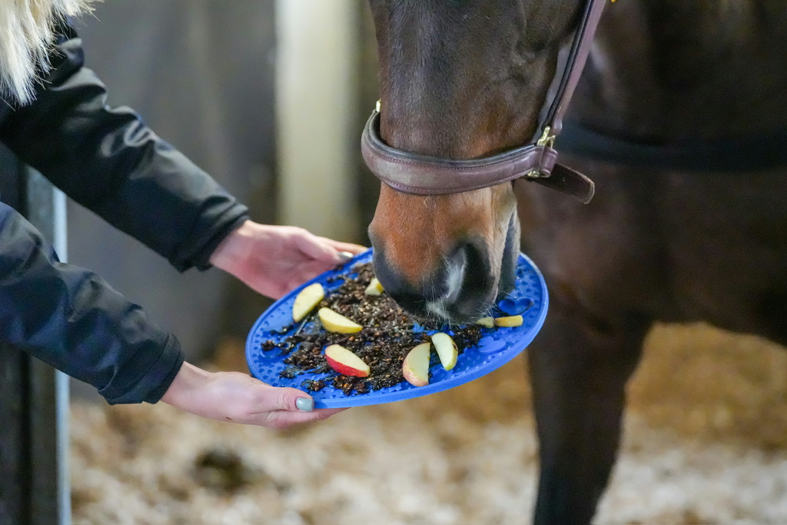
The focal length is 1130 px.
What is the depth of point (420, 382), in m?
1.096
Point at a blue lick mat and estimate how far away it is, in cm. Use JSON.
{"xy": [439, 380], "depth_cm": 110.1}
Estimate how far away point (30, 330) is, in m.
1.074
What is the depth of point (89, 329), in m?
1.093
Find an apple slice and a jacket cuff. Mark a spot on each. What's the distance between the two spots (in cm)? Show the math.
Apple slice: pixel (346, 361), depth: about 114.9 cm
Jacket cuff: pixel (154, 377), depth: about 112.0 cm
Difference across the image: about 18.9 cm
Depth difference = 114.9 - 112.0 = 2.9 cm
Total distance = sqrt(difference across the image^2 + depth difference^2) = sqrt(18.9^2 + 2.9^2) = 19.1 cm
